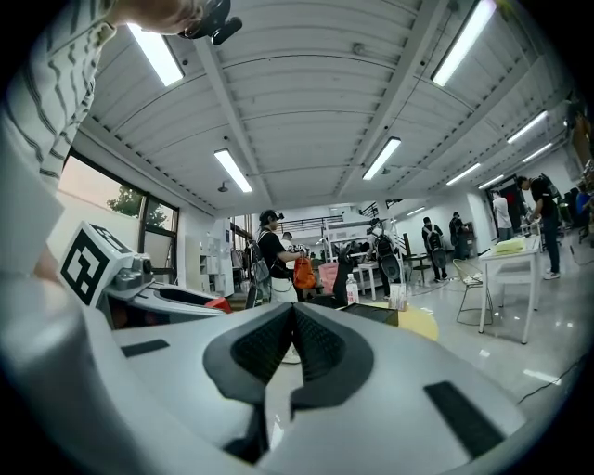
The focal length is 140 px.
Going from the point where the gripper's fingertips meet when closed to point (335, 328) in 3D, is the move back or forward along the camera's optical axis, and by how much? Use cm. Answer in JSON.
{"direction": "back", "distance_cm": 4.1}

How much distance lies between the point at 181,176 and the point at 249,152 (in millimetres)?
1665

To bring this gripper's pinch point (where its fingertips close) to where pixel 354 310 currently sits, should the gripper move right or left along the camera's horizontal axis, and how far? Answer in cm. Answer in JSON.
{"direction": "right", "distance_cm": 28.7}

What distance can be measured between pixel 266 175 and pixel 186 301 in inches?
121.63

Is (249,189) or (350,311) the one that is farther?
(249,189)

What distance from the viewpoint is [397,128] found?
169.5 centimetres

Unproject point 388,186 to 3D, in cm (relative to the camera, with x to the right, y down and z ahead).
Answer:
(292.1, -154.8, 386.8)

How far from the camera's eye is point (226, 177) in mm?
2696

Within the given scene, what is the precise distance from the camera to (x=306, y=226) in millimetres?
4316

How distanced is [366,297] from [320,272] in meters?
1.171

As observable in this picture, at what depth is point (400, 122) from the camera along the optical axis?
5.171ft

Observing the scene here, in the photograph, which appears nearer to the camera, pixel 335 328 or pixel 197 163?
pixel 335 328

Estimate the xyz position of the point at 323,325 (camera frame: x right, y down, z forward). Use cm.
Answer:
(1.5, 5.1, 7.1)

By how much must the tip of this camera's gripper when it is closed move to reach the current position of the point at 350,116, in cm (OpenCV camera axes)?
(77.9, -176.5, 147.4)

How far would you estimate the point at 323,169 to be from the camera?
287.6 centimetres

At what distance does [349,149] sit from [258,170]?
1.777 meters

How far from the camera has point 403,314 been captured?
0.534m

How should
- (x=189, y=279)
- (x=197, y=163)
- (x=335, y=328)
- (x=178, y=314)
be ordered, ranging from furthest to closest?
(x=189, y=279) > (x=197, y=163) > (x=178, y=314) > (x=335, y=328)

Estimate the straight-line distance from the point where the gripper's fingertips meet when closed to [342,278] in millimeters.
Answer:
1804

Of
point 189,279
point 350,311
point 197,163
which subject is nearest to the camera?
point 350,311

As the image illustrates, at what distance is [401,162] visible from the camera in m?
2.619

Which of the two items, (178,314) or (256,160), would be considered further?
(256,160)

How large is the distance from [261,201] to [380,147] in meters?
3.316

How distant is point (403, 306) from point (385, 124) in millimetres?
2312

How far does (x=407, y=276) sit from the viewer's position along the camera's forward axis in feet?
11.122

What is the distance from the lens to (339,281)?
1780 millimetres

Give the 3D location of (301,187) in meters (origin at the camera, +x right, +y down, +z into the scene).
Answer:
(0.121, -1.255, 3.575)
